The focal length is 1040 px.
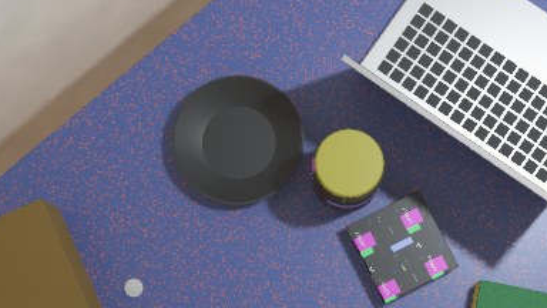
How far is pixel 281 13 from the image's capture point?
138.2cm

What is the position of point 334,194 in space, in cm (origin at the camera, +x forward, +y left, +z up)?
(122.7, -7.2, -4.8)

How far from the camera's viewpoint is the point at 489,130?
1.333 metres

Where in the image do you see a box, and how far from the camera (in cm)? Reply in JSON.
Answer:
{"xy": [400, 247], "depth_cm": 129.2}

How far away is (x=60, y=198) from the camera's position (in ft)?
4.414

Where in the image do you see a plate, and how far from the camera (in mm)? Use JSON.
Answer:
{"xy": [238, 140], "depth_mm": 1349}

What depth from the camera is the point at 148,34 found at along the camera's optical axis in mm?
1719

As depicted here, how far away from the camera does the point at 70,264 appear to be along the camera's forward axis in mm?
1242

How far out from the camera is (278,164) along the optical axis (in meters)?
1.335

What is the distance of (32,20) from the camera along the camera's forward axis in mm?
1369

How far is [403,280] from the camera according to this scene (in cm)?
128.5

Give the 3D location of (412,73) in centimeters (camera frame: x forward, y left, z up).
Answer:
(134.9, -18.2, 10.5)
